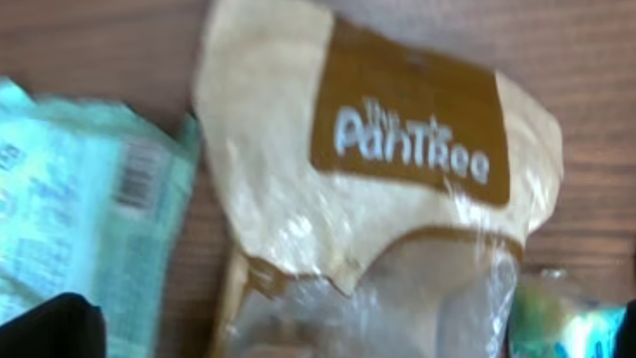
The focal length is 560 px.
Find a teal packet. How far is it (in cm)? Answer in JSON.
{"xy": [57, 230], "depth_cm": 20.4}
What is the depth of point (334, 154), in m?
0.187
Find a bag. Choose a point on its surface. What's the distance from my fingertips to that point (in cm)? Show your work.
Where the fingertips would meet: pixel (347, 326), depth ≈ 9.5 cm
Bag: pixel (368, 161), depth ≈ 18.6 cm
Forward = object depth - fingertip depth = 18.6 - 9.5 = 9.1 cm
Right of the fingertips ≈ 0.6 cm
Down from the fingertips ≈ -2.3 cm
Distance = √(forward² + right² + down²) = √(9.1² + 0.6² + (-2.3)²) = 9.4 cm
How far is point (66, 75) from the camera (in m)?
0.223
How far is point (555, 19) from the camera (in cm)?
24.6
